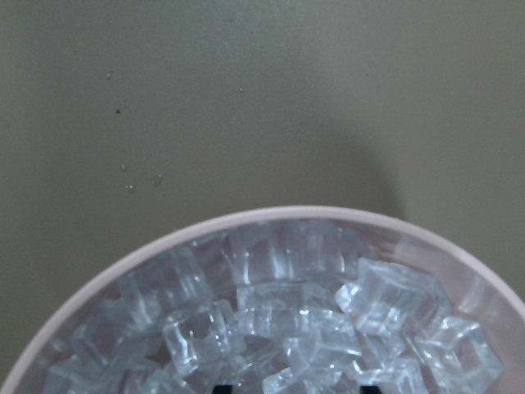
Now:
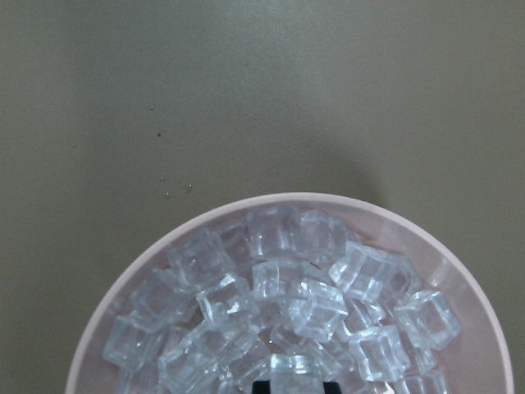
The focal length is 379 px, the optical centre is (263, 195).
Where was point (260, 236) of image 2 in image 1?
[246, 254]
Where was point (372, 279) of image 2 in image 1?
[393, 308]
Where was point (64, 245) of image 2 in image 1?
[1, 250]
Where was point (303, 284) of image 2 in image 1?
[302, 312]
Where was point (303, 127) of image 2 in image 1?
[303, 103]
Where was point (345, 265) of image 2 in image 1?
[357, 287]
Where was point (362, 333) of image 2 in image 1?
[376, 372]
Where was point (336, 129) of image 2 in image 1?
[343, 106]
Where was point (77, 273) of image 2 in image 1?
[19, 285]
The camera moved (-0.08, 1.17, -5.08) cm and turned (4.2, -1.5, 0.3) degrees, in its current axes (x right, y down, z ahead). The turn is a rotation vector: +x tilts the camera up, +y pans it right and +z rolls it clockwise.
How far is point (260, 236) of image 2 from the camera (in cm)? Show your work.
In image 1: (246, 254)
Lens distortion: small
Corrected for the turn = (246, 254) rotated by (-4.2, 1.5, -0.3) degrees = (256, 283)
Disparity in y = 283 - 236 = 47 px
Pixels from centre = 283 - 195 = 88 px
Depth = (focal length * move down - pixels from centre * move ahead) / disparity = (379 * 1.17 - 88 * (-5.08)) / 47 = (443.43 - (-447.04)) / 47 = 890.47 / 47 = 18.9 cm
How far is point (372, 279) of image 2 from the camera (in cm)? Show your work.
In image 1: (393, 308)
Lens distortion: small
Corrected for the turn = (393, 308) rotated by (-4.2, 1.5, -0.3) degrees = (408, 340)
Disparity in y = 340 - 279 = 61 px
Pixels from centre = 340 - 195 = 145 px
Depth = (focal length * move down - pixels from centre * move ahead) / disparity = (379 * 1.17 - 145 * (-5.08)) / 61 = (443.43 - (-736.6)) / 61 = 1180.03 / 61 = 19.3 cm
